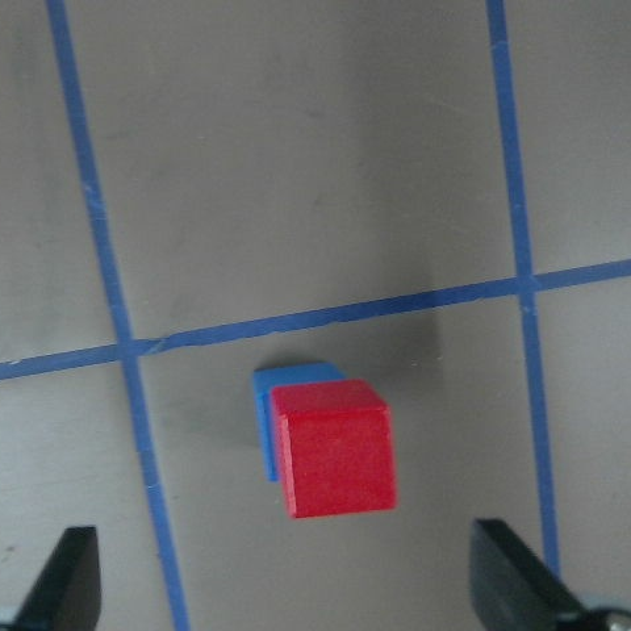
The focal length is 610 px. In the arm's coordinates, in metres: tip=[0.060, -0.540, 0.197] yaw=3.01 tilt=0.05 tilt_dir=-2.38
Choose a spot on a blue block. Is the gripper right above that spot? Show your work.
Blue block: at (306, 373)
Where the gripper would land: (246, 390)
Gap right in the image ≈ 0.033 m
Gap up in the image ≈ 0.012 m
Image right, in the arm's axes = (cos(yaw), sin(yaw)) = (cos(3.01), sin(3.01)) = (-0.991, 0.131)
Image up, in the arm's axes = (-sin(yaw), cos(yaw)) = (-0.131, -0.991)
Move = gap right × image right + gap up × image up = 0.033 × (-0.991, 0.131) + 0.012 × (-0.131, -0.991) = (-0.034, -0.008) m
New position = tip + move = (0.060, -0.540) + (-0.034, -0.008) = (0.026, -0.548) m
Distance to move = √((-0.034)² + (-0.008)²) = 0.035 m
Lined up (within 0.02 m)? 0.035 ≥ 0.02, so no
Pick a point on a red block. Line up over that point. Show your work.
Red block: at (330, 423)
Where the gripper would land: (246, 390)
Gap right in the image ≈ 0.032 m
Gap up in the image ≈ 0.004 m
Image right, in the arm's axes = (cos(yaw), sin(yaw)) = (cos(3.01), sin(3.01)) = (-0.991, 0.131)
Image up, in the arm's axes = (-sin(yaw), cos(yaw)) = (-0.131, -0.991)
Move = gap right × image right + gap up × image up = 0.032 × (-0.991, 0.131) + 0.004 × (-0.131, -0.991) = (-0.032, 0.000) m
New position = tip + move = (0.060, -0.540) + (-0.032, 0.000) = (0.028, -0.540) m
Distance to move = √((-0.032)² + 0.000²) = 0.032 m
Already lined up (within 0.02 m)? 0.032 ≥ 0.02, so no
